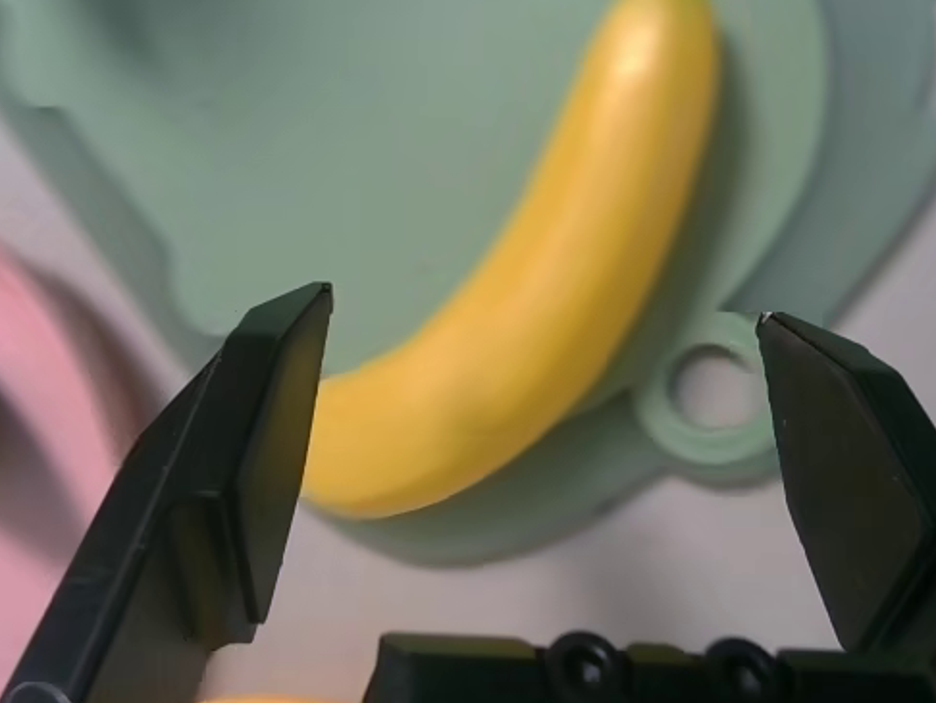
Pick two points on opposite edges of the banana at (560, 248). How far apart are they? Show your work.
Real span: about 12.5 cm
Edge pixels: (356, 517), (715, 47)
Apparent span = sqrt((715 - 356)^2 + (517 - 47)^2) = 591 px
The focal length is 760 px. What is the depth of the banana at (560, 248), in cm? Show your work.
Distance = focal length * real span / apparent span = 760 * 12.5 / 591 = 16.1 cm
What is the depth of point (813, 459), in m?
0.103
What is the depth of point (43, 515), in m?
0.240
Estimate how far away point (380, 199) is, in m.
0.198
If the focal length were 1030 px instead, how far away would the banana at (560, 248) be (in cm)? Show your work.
Distance = focal length * real span / apparent span = 1030 * 12.5 / 591 = 21.8 cm
